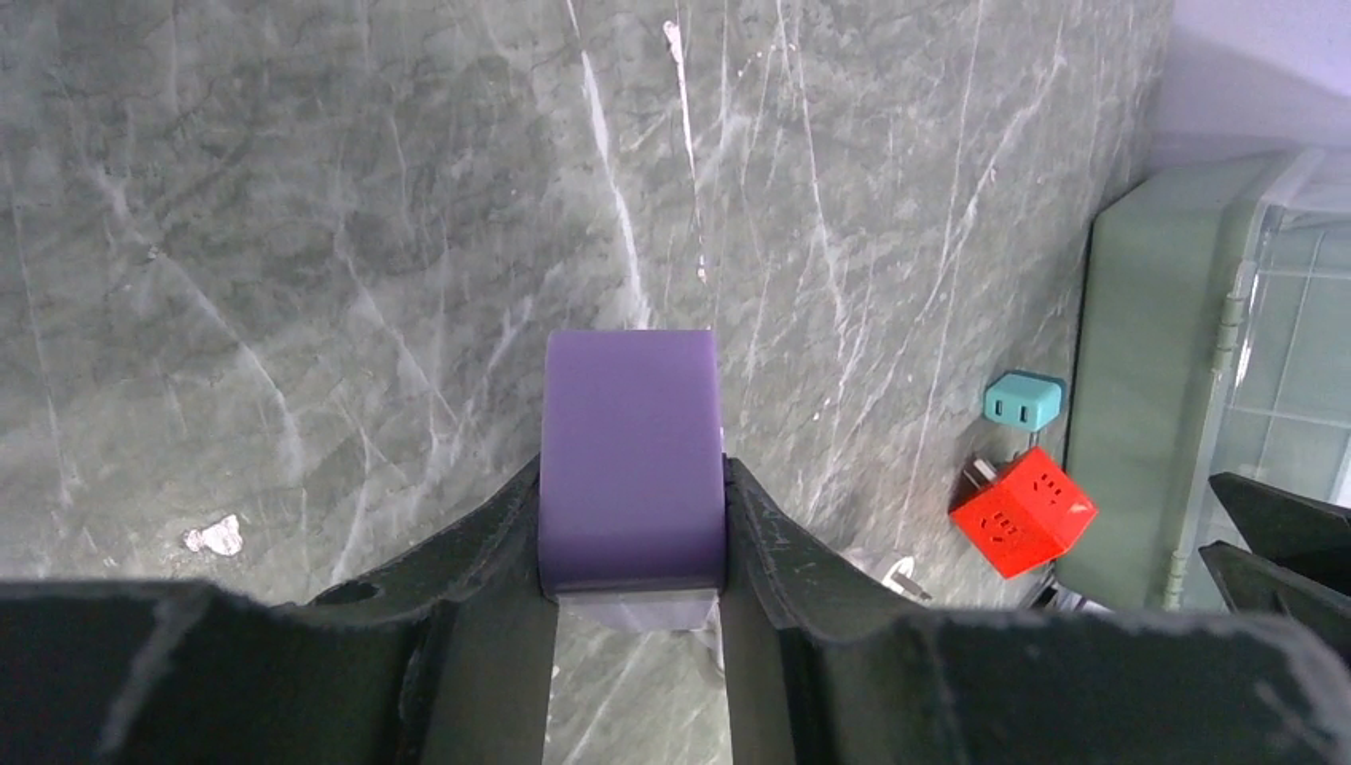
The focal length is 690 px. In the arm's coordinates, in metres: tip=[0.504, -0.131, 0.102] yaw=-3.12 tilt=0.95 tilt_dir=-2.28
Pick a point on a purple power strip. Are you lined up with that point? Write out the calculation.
Purple power strip: at (633, 461)
Going straight down, the gripper lands at: (459, 392)
Offset right in the image ≈ -0.022 m (measured parallel to the ground, though from here the point appears right of the landing spot)
Offset up in the image ≈ 0.012 m (measured parallel to the ground, though from here the point appears below the landing spot)
Image right, in the arm's axes = (cos(yaw), sin(yaw)) = (cos(-3.12), sin(-3.12)) = (-1.000, -0.022)
Image up, in the arm's axes = (-sin(yaw), cos(yaw)) = (0.022, -1.000)
Move = offset right × image right + offset up × image up = -0.022 × (-1.000, -0.022) + 0.012 × (0.022, -1.000) = (0.022, -0.012) m
Goal = tip + move = (0.504, -0.131) + (0.022, -0.012) = (0.526, -0.143) m
Distance to move = √(0.022² + (-0.012)²) = 0.025 m
Lined up (within 0.02 m)? 0.025 ≥ 0.02, so no
